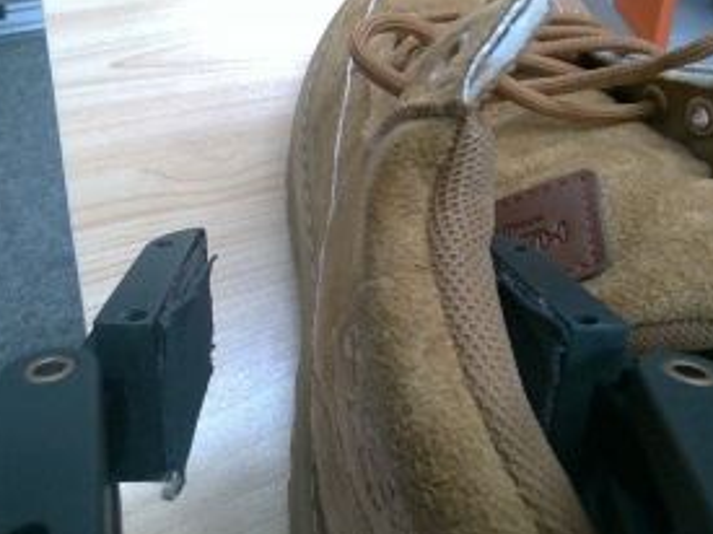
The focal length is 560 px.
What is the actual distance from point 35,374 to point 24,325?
872 mm

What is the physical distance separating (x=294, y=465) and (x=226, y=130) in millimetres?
145

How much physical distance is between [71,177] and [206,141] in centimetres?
5.9

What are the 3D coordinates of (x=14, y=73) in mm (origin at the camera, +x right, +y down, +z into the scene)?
(-637, -361, 993)

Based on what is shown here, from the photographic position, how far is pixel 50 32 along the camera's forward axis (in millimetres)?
259

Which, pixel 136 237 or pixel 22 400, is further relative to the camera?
pixel 136 237

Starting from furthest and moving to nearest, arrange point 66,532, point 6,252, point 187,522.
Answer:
point 6,252, point 187,522, point 66,532

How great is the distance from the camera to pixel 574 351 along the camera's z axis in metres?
0.073

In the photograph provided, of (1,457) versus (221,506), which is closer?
(1,457)

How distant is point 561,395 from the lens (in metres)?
0.075

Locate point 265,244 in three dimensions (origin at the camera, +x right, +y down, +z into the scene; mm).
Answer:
(-37, -9, 226)

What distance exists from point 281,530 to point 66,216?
86.1cm

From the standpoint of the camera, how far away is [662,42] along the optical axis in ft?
0.932

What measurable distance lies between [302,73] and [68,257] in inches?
29.12

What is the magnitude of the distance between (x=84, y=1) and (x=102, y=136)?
8.6 centimetres

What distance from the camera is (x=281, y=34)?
277 mm

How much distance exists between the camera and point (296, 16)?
0.284 meters

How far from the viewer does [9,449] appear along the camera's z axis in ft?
0.184

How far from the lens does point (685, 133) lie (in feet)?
0.464

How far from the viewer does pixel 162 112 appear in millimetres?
247

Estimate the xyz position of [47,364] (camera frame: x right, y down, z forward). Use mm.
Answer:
(-41, 13, 71)

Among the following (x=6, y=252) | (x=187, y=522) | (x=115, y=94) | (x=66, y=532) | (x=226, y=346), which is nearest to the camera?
(x=66, y=532)

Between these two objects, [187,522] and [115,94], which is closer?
[187,522]
